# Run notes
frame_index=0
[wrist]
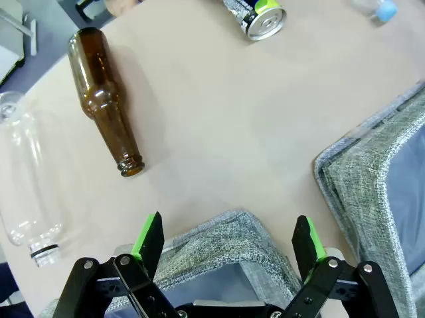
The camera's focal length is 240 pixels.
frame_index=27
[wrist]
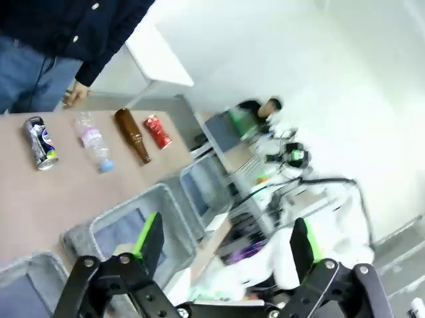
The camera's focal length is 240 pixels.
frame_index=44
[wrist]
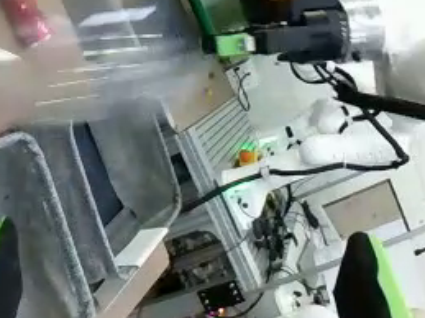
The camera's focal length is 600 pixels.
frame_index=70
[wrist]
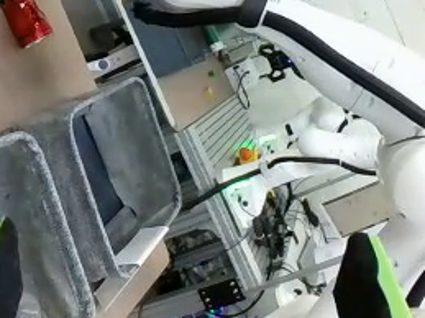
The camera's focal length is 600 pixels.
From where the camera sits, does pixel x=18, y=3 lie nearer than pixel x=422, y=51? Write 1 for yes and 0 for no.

1

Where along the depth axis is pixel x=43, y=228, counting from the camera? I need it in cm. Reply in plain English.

56.3 centimetres.

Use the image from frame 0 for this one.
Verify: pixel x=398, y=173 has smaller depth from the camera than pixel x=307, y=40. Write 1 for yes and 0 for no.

1

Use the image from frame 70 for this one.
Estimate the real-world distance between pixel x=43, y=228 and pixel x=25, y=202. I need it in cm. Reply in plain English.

Approximately 3.2 centimetres.

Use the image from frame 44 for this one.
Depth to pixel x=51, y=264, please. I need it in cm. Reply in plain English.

Depth: 57.0 centimetres.

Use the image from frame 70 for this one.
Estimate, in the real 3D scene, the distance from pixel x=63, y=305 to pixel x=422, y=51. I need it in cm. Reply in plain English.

About 214.8 centimetres, straight-line.

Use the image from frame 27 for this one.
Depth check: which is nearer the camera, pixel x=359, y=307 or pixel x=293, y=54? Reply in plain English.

Pixel x=359, y=307 sits closer.

